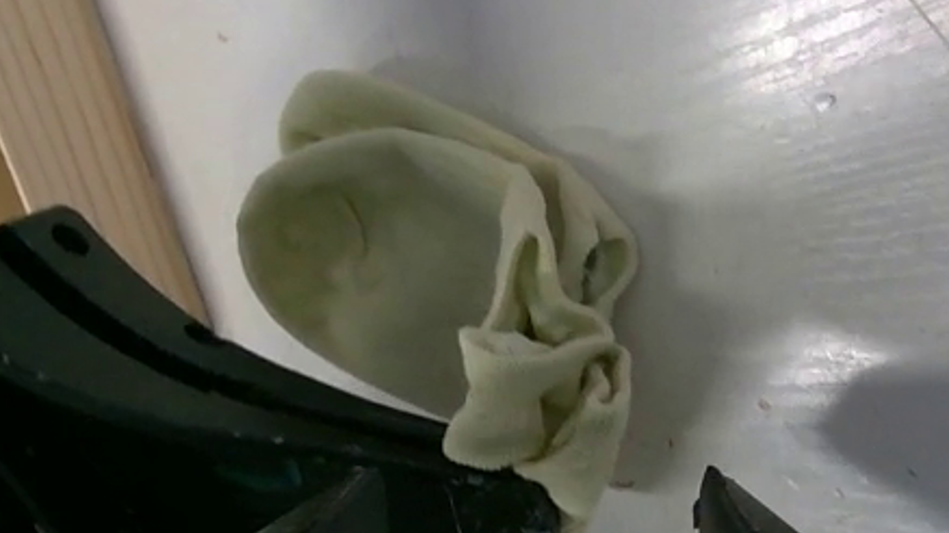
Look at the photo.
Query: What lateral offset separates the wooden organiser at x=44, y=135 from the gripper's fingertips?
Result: That's 19.4 centimetres left.
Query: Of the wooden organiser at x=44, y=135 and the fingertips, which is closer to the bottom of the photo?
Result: The fingertips are closer to the bottom edge than the wooden organiser at x=44, y=135.
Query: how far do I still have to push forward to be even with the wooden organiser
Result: About 19.4 centimetres.
